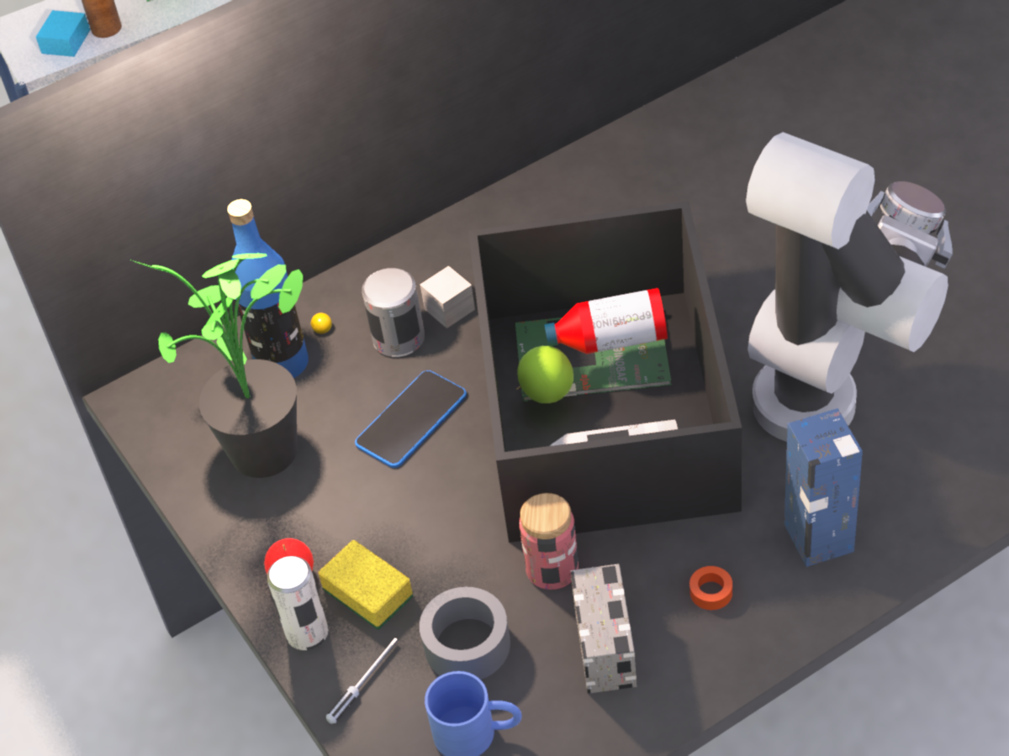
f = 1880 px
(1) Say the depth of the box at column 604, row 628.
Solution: 7.3 feet
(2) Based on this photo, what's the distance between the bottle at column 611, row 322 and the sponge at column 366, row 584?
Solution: 1.6 feet
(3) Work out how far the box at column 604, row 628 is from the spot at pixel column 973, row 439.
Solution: 1.9 feet
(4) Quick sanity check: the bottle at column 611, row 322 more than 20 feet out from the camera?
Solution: no
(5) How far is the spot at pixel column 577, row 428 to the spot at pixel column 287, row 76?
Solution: 2.0 feet
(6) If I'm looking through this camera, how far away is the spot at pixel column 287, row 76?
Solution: 8.2 feet
